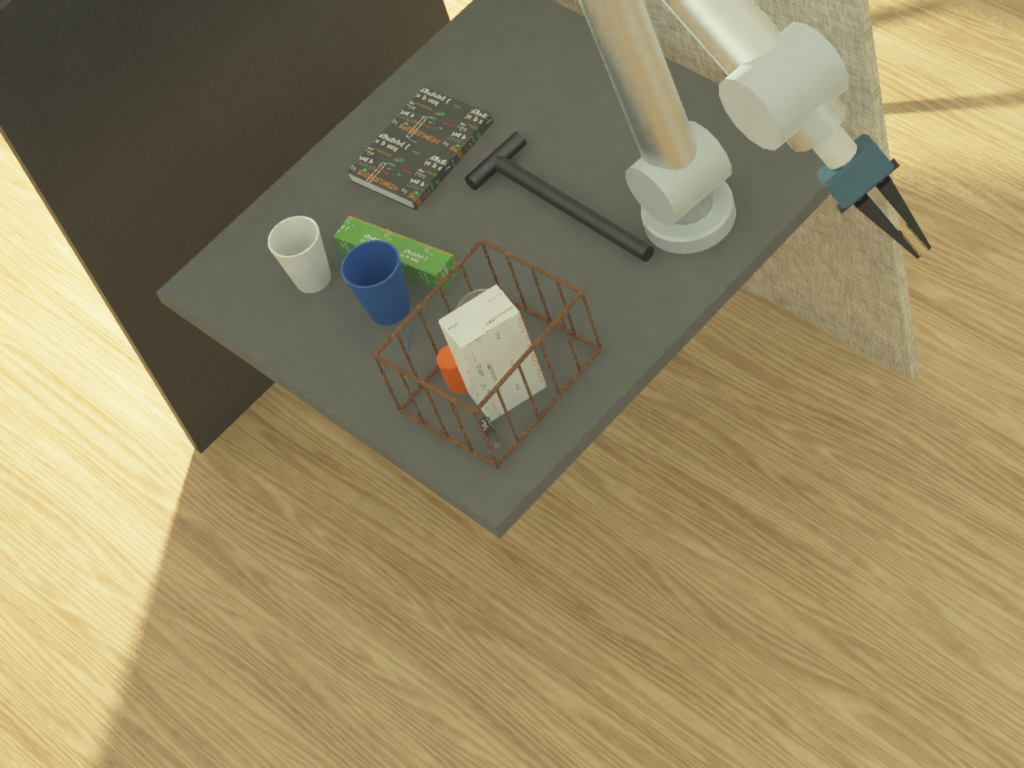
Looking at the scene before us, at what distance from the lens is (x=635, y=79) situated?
115.39 inches

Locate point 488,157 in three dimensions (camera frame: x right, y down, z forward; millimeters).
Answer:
(-36, -345, 3309)

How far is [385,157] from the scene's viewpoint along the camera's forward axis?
336.5 cm

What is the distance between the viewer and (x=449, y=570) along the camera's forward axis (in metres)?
3.657

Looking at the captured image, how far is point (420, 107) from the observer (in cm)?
341.2

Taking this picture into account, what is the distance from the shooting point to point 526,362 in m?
3.000

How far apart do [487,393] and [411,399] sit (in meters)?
0.107

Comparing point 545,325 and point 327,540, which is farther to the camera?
point 327,540

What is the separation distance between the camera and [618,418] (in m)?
3.761

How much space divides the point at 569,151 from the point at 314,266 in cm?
43.2

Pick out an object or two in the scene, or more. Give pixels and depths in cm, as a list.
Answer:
- cup [301, 253]: 317.8 cm

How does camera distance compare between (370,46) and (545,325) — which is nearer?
(545,325)

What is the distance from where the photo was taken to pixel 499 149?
3.312m

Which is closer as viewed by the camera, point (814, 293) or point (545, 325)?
point (545, 325)

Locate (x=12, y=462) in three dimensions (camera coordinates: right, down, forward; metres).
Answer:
(-0.924, 0.145, 4.019)

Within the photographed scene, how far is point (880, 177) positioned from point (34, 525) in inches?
75.85

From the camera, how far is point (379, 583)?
12.053ft

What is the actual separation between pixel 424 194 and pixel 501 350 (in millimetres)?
450
